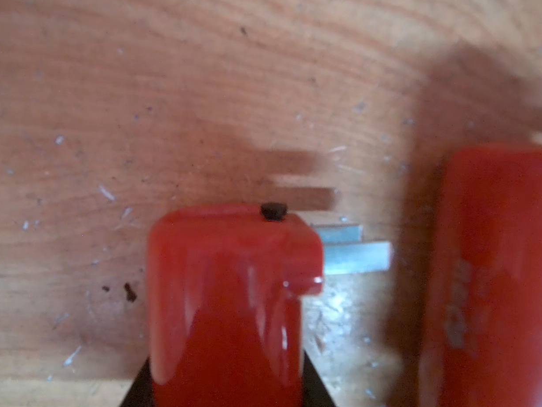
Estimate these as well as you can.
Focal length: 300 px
- From where this photo was taken, how far away is pixel (72, 380)? Measure in mm. Number only.
= 88
- How far is pixel (262, 398) from where the picture was taken? Measure in mm. Number only.
= 61
- How far is pixel (538, 80) from me, looking through this camera? Measure in mm. Number only.
= 88
- quick q: pixel (281, 372) under 30 mm from the cam? Yes or no?
= no
- From the camera, how far is pixel (190, 179)? Measure in mm. Number only.
= 79
- Let me know the depth of pixel (310, 380). Measure in mm. Number only.
= 73
- For this image, determine the depth of pixel (59, 126). Measure in mm. Number only.
= 70
